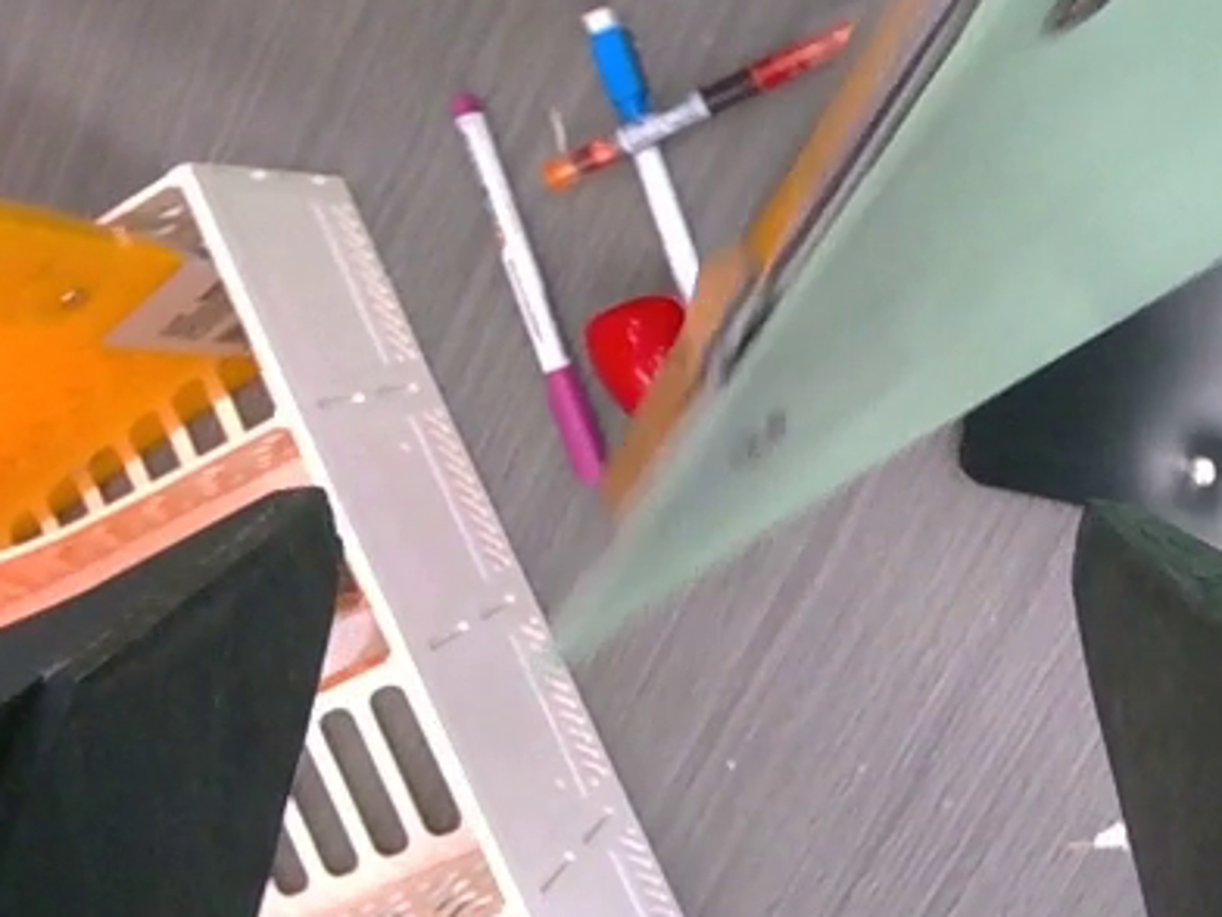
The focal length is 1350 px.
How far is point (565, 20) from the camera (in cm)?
46.1
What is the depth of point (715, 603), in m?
0.462
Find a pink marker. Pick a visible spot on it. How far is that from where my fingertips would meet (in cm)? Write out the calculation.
Where the fingertips would meet: at (693, 516), depth ≈ 14.9 cm
Pink marker: at (572, 407), depth ≈ 46.2 cm
Ahead = object depth − fingertip depth = 46.2 − 14.9 = 31.3 cm
Right of the fingertips ≈ -4.8 cm
Down from the fingertips ≈ 0.1 cm
Straight-line distance = √(ahead² + right² + down²) = √(31.3² + (-4.8)² + 0.1²) = 31.7 cm
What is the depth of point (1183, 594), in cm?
11.4
